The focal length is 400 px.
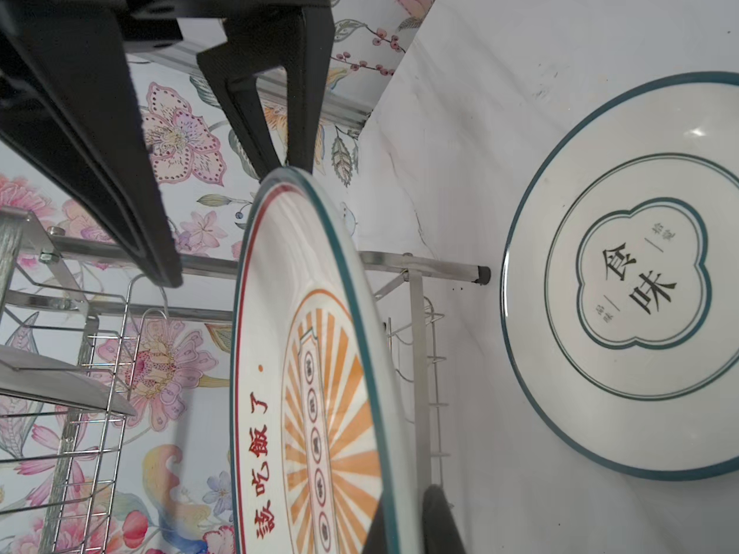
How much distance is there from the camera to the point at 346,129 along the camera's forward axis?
0.83m

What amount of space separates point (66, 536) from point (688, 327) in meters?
0.66

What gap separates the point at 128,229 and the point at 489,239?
29.1cm

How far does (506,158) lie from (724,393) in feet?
0.79

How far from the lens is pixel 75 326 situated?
57.7 cm

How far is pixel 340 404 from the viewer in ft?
0.48

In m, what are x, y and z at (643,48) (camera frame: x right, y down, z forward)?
(0.174, -0.135, 0.234)

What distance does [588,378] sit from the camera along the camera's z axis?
0.777 ft

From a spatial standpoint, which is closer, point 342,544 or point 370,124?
point 342,544

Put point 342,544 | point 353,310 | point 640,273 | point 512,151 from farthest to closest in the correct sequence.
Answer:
point 512,151, point 640,273, point 342,544, point 353,310

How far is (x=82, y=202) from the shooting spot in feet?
0.46

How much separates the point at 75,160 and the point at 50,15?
5.0 cm

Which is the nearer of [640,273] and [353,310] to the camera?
[353,310]

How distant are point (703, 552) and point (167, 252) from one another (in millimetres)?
262

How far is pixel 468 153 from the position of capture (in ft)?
1.35

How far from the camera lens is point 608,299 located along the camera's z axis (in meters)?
0.23

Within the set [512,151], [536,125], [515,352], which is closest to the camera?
[515,352]

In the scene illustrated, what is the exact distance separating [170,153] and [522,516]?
694 mm

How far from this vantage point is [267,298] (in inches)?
7.95

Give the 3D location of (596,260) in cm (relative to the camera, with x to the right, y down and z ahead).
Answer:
(14.8, -1.0, 24.3)

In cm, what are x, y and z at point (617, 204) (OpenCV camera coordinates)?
(15.7, -4.3, 23.5)

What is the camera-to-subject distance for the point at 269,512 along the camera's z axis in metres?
0.20

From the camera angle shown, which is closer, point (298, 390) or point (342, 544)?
point (342, 544)
